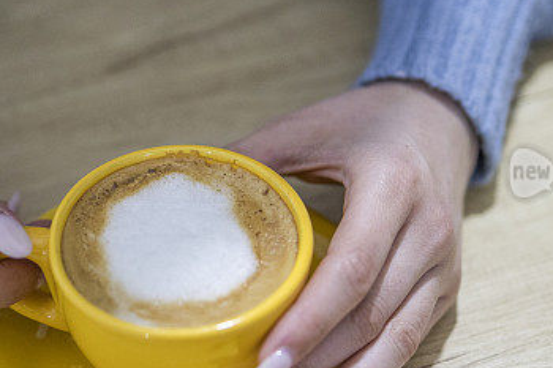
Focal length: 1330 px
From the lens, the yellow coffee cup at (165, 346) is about 43 centimeters away.
